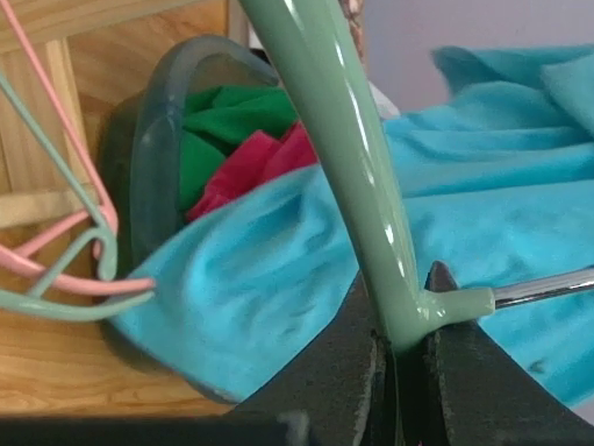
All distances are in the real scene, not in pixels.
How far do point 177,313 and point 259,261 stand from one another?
0.054 metres

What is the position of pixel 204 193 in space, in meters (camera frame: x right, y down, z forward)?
(-0.056, -0.019, 0.484)

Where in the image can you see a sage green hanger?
(305, 36)

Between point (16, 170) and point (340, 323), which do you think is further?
point (16, 170)

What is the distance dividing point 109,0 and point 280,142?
16.0 centimetres

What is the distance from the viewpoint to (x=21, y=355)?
0.453 m

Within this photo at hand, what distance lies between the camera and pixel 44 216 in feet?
1.343

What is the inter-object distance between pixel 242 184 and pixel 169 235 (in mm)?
65

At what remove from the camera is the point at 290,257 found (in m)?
0.441

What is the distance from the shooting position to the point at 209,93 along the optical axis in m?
0.558

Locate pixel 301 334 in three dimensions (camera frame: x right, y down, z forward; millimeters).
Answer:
(4, 65, 453)

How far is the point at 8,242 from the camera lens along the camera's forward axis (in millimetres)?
455

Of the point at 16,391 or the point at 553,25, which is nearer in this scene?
the point at 16,391

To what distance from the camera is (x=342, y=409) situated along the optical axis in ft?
0.261

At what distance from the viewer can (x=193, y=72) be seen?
0.512 meters

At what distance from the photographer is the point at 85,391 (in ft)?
1.608

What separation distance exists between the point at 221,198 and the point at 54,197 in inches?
3.84

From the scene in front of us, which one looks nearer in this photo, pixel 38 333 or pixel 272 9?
pixel 272 9
